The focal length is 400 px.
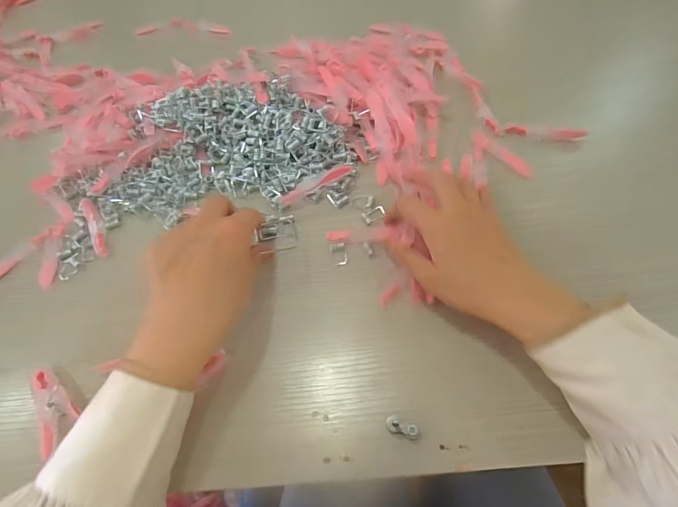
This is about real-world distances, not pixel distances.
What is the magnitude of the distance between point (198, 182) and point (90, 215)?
11.0 cm

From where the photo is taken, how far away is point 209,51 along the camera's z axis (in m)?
0.610

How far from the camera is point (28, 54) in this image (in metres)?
0.588

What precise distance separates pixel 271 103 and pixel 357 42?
151mm

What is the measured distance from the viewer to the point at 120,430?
0.782 ft

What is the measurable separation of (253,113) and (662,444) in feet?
1.462

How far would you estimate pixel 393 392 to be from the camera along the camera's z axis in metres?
0.307

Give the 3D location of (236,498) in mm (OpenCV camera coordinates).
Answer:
(-147, 352, 569)

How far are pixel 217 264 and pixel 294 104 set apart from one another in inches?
9.85

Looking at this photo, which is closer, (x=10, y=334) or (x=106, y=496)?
(x=106, y=496)

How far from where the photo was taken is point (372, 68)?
47.5cm

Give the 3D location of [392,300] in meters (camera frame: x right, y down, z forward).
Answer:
(0.046, 0.041, 0.343)

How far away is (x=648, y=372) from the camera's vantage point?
238 mm

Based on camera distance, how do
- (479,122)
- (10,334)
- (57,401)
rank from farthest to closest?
(479,122), (10,334), (57,401)

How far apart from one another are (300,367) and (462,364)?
0.428ft

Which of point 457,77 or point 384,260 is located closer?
point 384,260

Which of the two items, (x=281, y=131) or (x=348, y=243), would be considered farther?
(x=281, y=131)

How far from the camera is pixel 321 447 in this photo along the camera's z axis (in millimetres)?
291

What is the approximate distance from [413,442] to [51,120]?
574 mm

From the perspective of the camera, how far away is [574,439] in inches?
11.01

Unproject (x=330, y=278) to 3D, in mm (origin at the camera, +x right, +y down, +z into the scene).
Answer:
(-7, 23, 365)

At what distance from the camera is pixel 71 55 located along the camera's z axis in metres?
0.588

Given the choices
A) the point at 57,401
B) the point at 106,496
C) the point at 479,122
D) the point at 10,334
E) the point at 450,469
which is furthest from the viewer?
the point at 479,122
